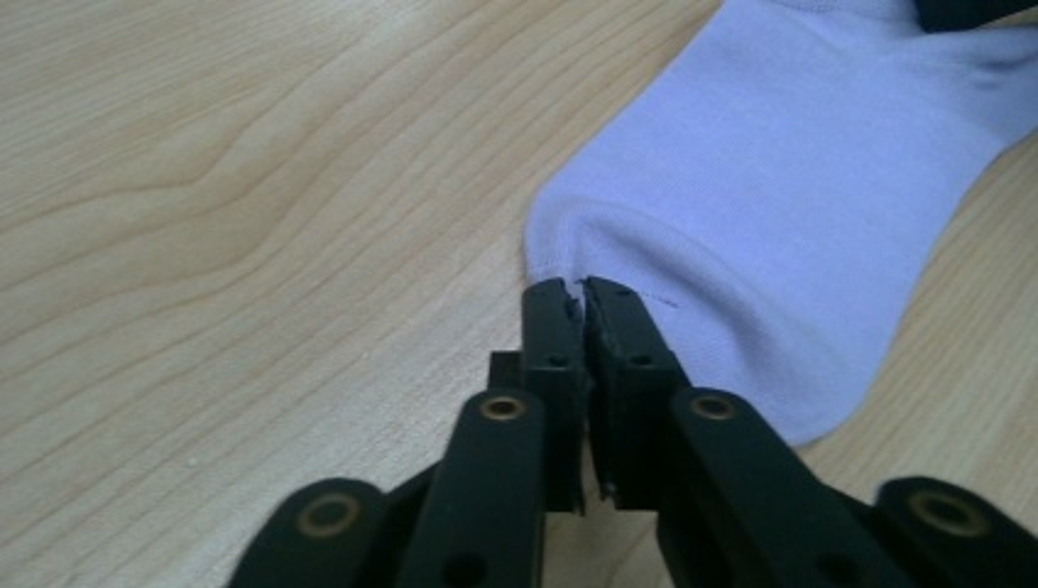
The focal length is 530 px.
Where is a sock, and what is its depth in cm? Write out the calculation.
Position in the image: (757, 197)
Opposite edges: (661, 75), (929, 246)
Apparent size = sqrt((929 - 661)^2 + (246 - 75)^2) = 318 px
Actual size: about 7.9 cm
Depth = focal length * actual size / apparent size = 530 * 7.9 / 318 = 13.2 cm
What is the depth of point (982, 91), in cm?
14.9
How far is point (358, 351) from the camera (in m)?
0.110
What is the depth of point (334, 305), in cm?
11.3
